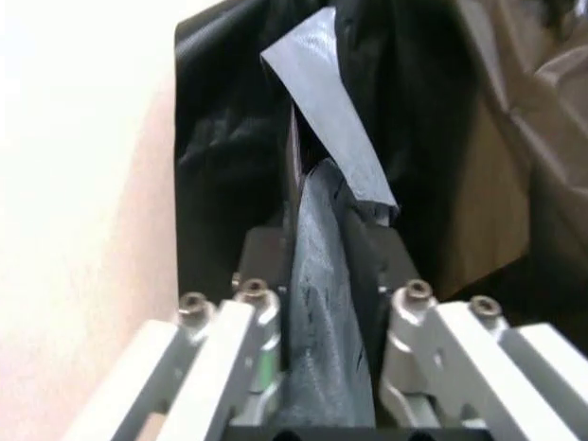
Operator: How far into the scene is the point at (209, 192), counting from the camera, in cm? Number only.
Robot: 23
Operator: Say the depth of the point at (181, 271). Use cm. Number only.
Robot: 24
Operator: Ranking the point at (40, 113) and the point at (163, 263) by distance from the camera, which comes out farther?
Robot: point at (163, 263)
